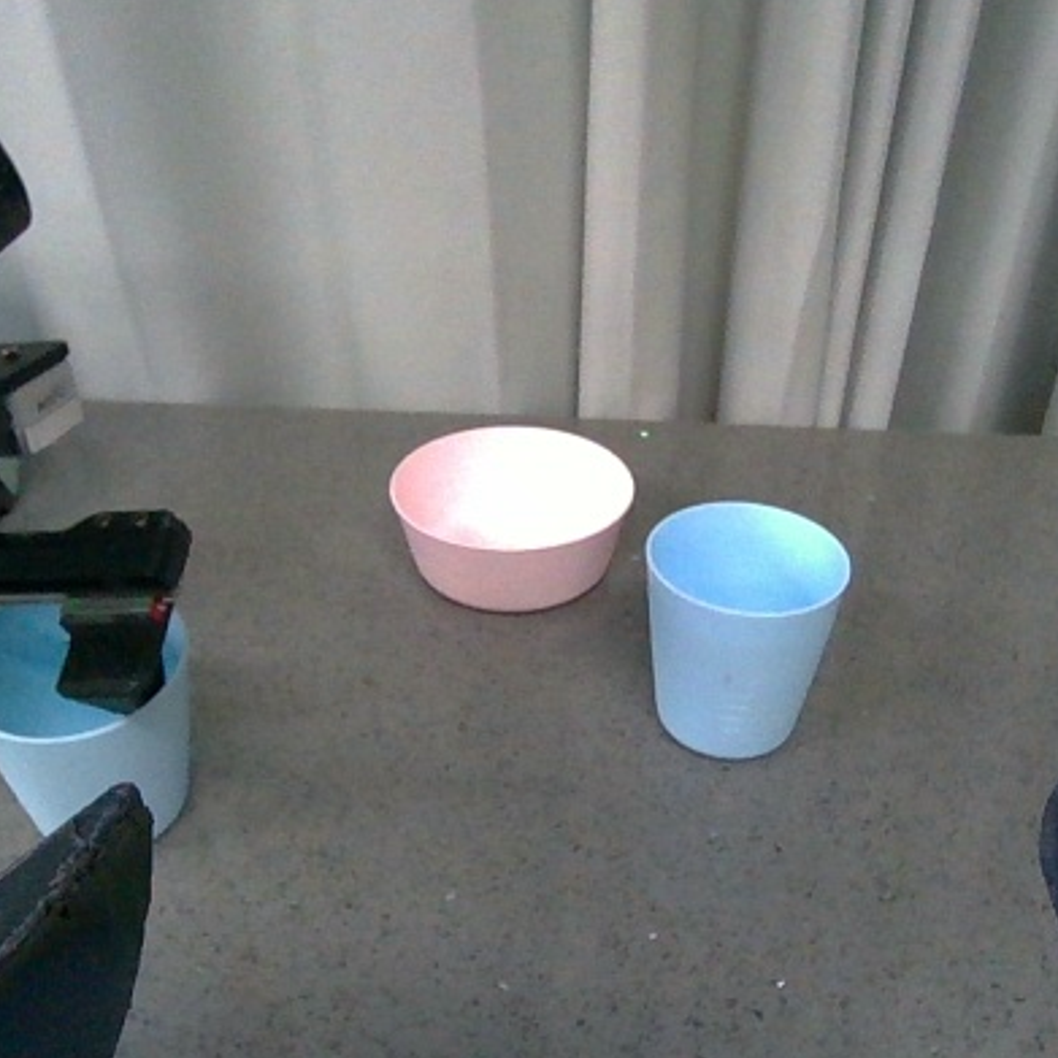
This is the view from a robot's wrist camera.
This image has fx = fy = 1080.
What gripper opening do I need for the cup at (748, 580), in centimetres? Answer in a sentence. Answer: To grasp the cup at (748, 580), the gripper must open about 6.7 centimetres.
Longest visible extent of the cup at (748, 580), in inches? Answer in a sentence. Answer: Measured end to end, the cup at (748, 580) is approximately 4.0 inches.
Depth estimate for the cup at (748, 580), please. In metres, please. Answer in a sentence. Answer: The range from the camera to the cup at (748, 580) is 0.458 metres.
